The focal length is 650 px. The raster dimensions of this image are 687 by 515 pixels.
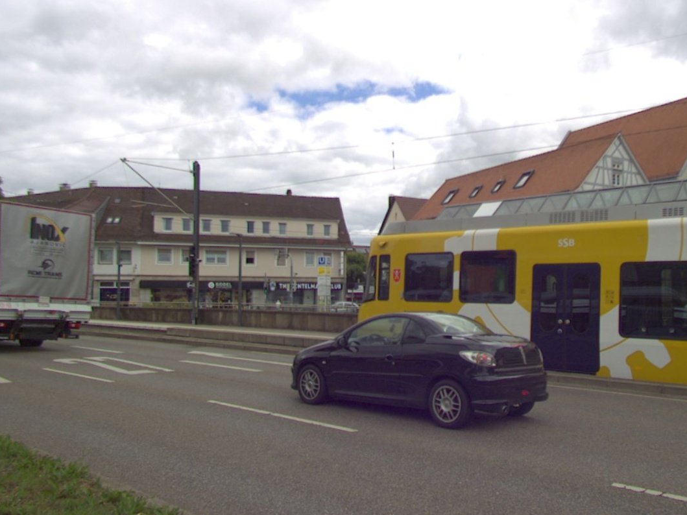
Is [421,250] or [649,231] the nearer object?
[649,231]

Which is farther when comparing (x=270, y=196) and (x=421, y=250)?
(x=270, y=196)

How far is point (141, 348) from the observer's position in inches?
793

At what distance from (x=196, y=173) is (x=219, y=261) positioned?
33.0m

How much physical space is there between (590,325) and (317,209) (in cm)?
5883

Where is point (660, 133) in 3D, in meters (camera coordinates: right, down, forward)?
(24.85, -9.47, 48.88)

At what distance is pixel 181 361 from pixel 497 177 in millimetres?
36084

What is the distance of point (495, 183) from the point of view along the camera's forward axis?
46739 millimetres

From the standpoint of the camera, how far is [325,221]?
6664 centimetres

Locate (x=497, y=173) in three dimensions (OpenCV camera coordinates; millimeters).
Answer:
(11675, -6168, 48053)

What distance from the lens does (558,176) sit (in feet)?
131

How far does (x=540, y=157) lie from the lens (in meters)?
44.7

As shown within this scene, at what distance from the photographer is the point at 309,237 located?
6659 cm

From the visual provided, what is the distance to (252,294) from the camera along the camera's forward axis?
64.3m

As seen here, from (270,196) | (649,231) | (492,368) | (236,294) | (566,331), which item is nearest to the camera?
(492,368)

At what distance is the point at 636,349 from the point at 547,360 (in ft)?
21.1

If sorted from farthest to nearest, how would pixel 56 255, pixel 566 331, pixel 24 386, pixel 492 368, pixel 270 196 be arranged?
pixel 270 196 > pixel 56 255 > pixel 566 331 > pixel 24 386 > pixel 492 368

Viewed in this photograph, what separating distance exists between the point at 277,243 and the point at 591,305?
53.2 metres

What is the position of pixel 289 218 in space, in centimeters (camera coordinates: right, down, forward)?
(-530, -374, 6602)

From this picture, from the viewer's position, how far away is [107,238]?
1833cm

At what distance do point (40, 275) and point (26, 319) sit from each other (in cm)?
109

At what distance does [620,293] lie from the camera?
1245 centimetres

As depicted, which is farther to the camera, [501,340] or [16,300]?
[16,300]
